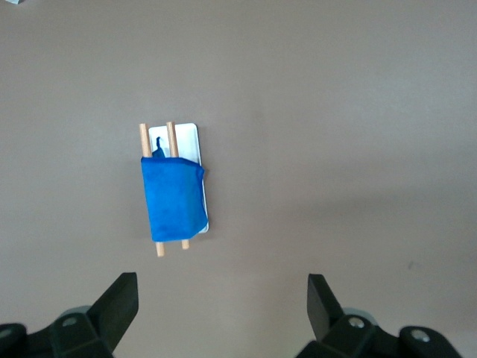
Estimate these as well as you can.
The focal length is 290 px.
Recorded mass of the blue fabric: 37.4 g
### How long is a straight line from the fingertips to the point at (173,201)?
From the fingertips, the distance to the point at (173,201) comes to 385 millimeters.

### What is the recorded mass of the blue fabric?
37.4 g

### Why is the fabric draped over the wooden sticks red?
The fabric is blue, not red.

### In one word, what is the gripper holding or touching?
Nothing

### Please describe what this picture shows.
A piece of blue fabric lies across two light wooden sticks and a white rectangular object on a plain greyish surface, with two black gripper fingers visible at the bottom of the frame.

